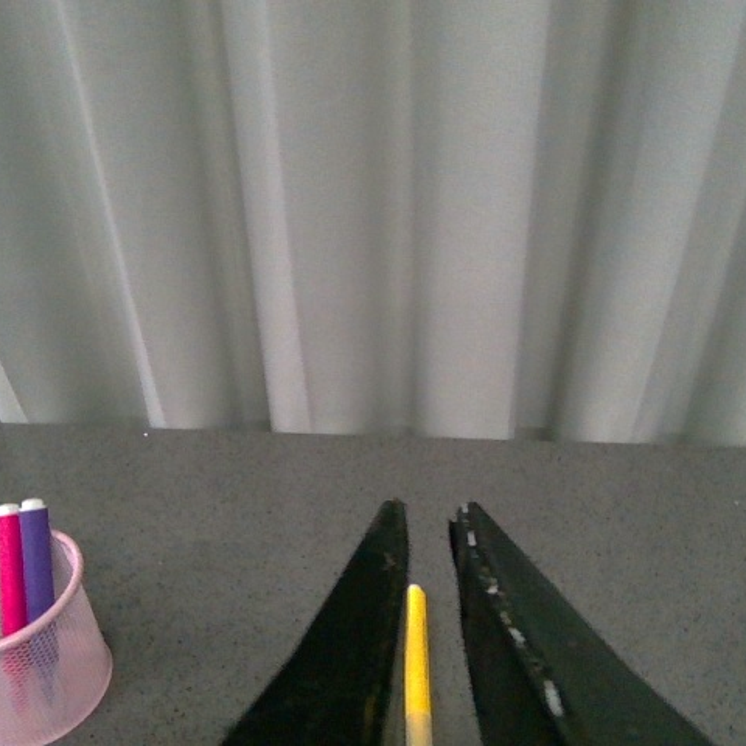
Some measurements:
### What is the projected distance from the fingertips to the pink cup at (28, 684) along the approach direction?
12.8 centimeters

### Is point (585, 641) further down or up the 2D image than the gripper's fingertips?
Down

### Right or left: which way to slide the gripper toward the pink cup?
Left

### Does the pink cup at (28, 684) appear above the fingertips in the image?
No

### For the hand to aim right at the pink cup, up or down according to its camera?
Down

